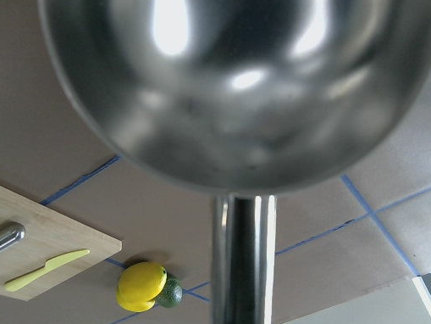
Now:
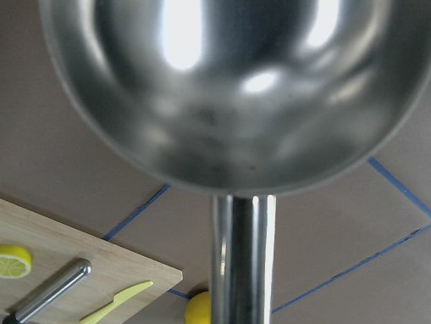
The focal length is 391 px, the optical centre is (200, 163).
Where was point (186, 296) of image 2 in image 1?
[122, 265]
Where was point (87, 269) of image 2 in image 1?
[20, 234]
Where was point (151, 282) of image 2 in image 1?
[88, 250]
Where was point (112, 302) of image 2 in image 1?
[43, 267]
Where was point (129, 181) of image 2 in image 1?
[78, 147]
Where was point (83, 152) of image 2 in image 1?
[29, 110]
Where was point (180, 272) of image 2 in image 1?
[120, 242]
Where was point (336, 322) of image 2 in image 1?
hidden
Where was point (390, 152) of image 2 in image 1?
hidden
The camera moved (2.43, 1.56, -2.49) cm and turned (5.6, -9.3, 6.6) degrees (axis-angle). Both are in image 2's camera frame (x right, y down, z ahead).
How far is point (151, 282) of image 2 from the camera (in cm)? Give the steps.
Same point in image 1: (88, 250)
Lens distortion: small
Corrected for the turn = (88, 250) rotated by (-5.6, 9.3, -6.6) degrees = (165, 297)
Disparity in y = 297 − 282 = 15 px
Pixels from centre = 297 − 163 = 134 px
Depth = (focal length × move down − pixels from centre × move ahead) ÷ disparity = (391 × 1.56 − 134 × (-2.49)) ÷ 15 = (609.96 − (-333.66)) ÷ 15 = 943.62 ÷ 15 = 62.9 cm
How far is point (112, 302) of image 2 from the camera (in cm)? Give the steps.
Same point in image 1: (43, 267)
Lens distortion: small
Corrected for the turn = (43, 267) rotated by (-5.6, 9.3, -6.6) degrees = (124, 317)
Disparity in y = 317 − 302 = 15 px
Pixels from centre = 317 − 163 = 154 px
Depth = (focal length × move down − pixels from centre × move ahead) ÷ disparity = (391 × 1.56 − 154 × (-2.49)) ÷ 15 = (609.96 − (-383.46)) ÷ 15 = 993.42 ÷ 15 = 66.2 cm
